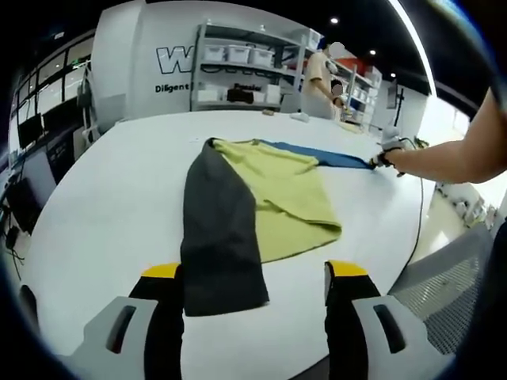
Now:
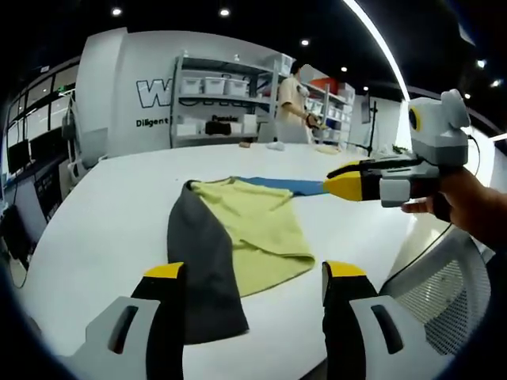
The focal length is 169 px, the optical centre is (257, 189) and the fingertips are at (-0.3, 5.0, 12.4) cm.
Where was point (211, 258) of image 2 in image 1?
[231, 217]
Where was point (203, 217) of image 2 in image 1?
[225, 174]
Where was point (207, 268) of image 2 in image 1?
[226, 228]
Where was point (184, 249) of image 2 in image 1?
[202, 206]
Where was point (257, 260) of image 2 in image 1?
[281, 223]
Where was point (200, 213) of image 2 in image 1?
[222, 170]
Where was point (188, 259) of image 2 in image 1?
[206, 217]
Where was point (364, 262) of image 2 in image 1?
[386, 242]
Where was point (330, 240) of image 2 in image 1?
[357, 212]
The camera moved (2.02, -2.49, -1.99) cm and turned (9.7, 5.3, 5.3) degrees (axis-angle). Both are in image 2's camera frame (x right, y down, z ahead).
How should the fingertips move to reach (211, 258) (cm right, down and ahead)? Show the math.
In image 1: (231, 217)
Lens distortion: small
Corrected for the turn = (231, 217) rotated by (-9.7, -5.3, -5.3) degrees = (217, 252)
Shift in x = 217 - 211 = 6 px, too small to triangulate
Depth ≈ 22.8 cm
Right of the camera ≈ -6.8 cm
Down from the camera ≈ 10.2 cm
Offset = (right, down, depth) - fingertips = (-6.8, 10.2, 22.8) - (-0.3, 5.0, 12.4) = (-6.5, 5.2, 10.4) cm
Between the fingers? no
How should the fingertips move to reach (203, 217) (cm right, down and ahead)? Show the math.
In image 1: (225, 174)
Lens distortion: too large to triangulate
Depth ≈ 32.1 cm
Right of the camera ≈ -10.6 cm
Down from the camera ≈ 5.5 cm
Offset = (right, down, depth) - fingertips = (-10.6, 5.5, 32.1) - (-0.3, 5.0, 12.4) = (-10.3, 0.5, 19.7) cm
Between the fingers? no
